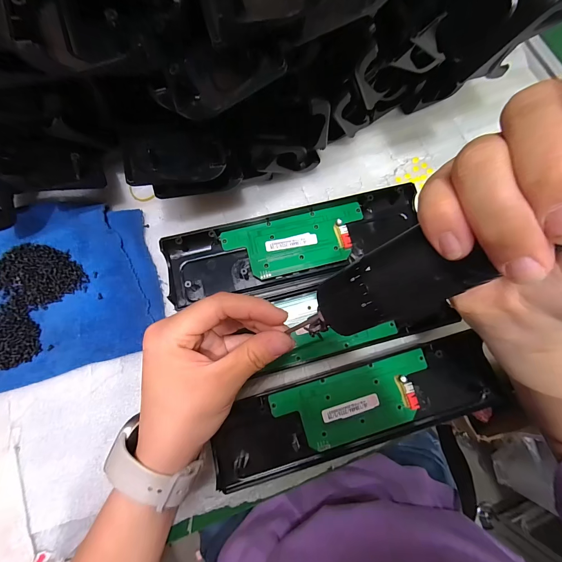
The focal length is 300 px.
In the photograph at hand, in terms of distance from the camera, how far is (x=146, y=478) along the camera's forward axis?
0.579 ft

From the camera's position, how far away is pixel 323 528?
0.265 metres

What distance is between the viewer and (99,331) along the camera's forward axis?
26.8cm

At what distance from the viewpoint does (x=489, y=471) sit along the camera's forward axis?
0.940 meters

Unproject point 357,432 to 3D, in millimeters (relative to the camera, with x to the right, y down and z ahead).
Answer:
(63, 125, 248)

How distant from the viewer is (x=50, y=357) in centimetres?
26.4

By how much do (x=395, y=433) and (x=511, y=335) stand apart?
0.509 ft

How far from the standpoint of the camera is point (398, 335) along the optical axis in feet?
0.866

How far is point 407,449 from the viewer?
42.0 cm

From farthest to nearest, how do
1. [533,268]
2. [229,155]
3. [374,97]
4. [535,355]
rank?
[374,97]
[229,155]
[535,355]
[533,268]

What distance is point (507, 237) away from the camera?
9.4 cm

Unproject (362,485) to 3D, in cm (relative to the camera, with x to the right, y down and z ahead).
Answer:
(9.1, 23.0, 33.7)

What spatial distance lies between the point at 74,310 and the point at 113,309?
0.036 metres

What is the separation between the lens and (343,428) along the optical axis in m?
0.248

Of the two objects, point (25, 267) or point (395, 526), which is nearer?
point (395, 526)

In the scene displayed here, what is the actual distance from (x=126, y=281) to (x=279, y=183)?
17.9 cm

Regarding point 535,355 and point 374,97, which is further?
point 374,97

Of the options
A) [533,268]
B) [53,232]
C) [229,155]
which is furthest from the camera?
[53,232]

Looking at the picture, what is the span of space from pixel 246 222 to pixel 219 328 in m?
0.117

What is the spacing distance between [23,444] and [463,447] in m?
1.164

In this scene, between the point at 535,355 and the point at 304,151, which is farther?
the point at 304,151

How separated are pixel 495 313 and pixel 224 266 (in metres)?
0.218

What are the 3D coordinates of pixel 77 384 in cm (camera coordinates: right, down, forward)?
(-17.8, 9.0, 26.2)
